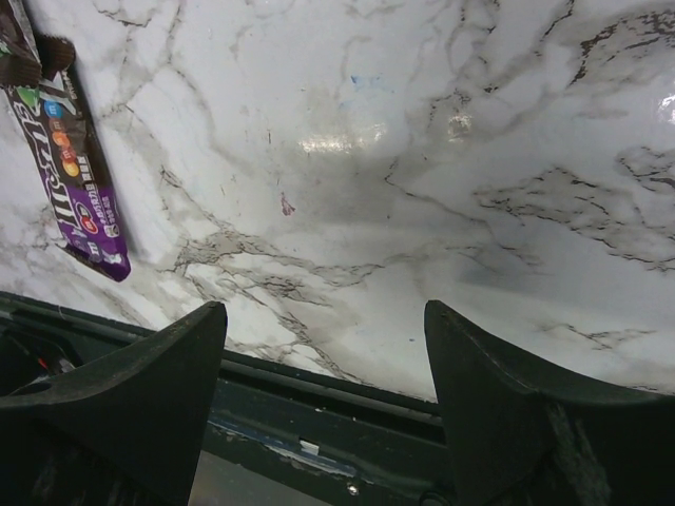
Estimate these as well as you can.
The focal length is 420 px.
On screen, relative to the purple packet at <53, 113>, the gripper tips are lower.
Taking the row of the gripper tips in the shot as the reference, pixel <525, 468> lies below it.
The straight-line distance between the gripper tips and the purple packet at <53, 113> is 16.8 centimetres.
